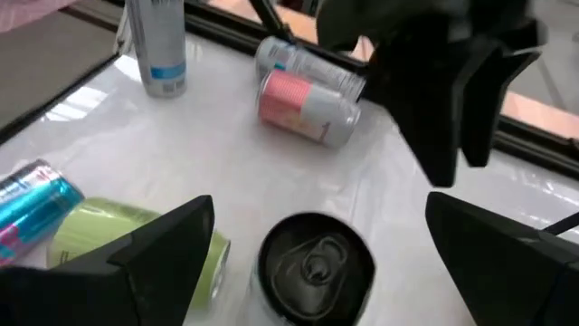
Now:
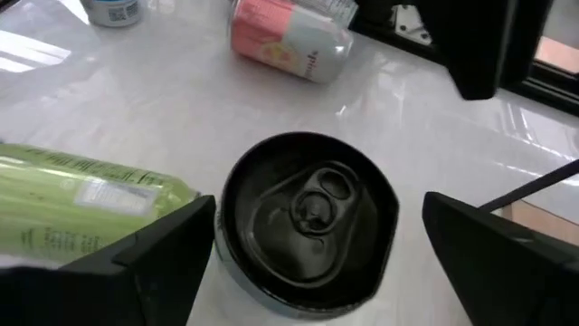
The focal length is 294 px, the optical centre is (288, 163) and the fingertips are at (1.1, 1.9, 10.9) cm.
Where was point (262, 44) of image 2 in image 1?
[284, 114]
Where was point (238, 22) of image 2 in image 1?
[265, 96]
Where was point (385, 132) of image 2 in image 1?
[390, 190]
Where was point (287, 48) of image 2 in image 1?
[304, 118]
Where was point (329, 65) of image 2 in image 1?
[340, 134]
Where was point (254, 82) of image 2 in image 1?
[276, 144]
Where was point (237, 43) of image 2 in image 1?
[263, 112]
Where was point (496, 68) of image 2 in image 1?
[451, 158]
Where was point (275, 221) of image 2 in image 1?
[291, 273]
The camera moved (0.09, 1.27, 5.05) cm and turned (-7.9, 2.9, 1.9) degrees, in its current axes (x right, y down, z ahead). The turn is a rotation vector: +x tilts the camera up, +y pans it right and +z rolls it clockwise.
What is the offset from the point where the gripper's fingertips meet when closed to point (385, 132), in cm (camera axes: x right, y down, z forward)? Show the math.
Same point in image 1: (390, 190)
Lens distortion: small
Corrected for the turn = (390, 190) rotated by (7.9, -2.9, -1.9) degrees = (374, 146)
Disparity in y = 146 - 132 = 14 px
Pixels from centre = 146 - 163 = -17 px
Depth = (focal length * move down - pixels from centre * move ahead) / disparity = (294 * 1.27 - (-17) * 5.05) / 14 = (373.38 - (-85.85)) / 14 = 459.23 / 14 = 32.8 cm
Right of the camera = (x - centre x) * depth / focal length = (385 - 288) * 32.8 / 294 = 10.8 cm
Down from the camera = (y - centre y) * depth / focal length = (132 - 163) * 32.8 / 294 = -3.5 cm
From the fingertips = (right, down, depth) - fingertips = (10.8, -3.5, 32.8) - (1.1, 1.9, 10.9) = (9.7, -5.4, 21.9) cm
Between the fingers? no
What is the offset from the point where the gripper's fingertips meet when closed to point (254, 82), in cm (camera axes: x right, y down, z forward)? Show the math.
Same point in image 1: (276, 144)
Lens distortion: small
Corrected for the turn = (276, 144) rotated by (7.9, -2.9, -1.9) degrees = (259, 103)
Disparity in y = 103 - 82 = 21 px
Pixels from centre = 103 - 163 = -60 px
Depth = (focal length * move down - pixels from centre * move ahead) / disparity = (294 * 1.27 - (-60) * 5.05) / 21 = (373.38 - (-303)) / 21 = 676.38 / 21 = 32.2 cm
Right of the camera = (x - centre x) * depth / focal length = (254 - 288) * 32.2 / 294 = -3.7 cm
Down from the camera = (y - centre y) * depth / focal length = (82 - 163) * 32.2 / 294 = -8.9 cm
From the fingertips = (right, down, depth) - fingertips = (-3.7, -8.9, 32.2) - (1.1, 1.9, 10.9) = (-4.8, -10.8, 21.3) cm
Between the fingers? no
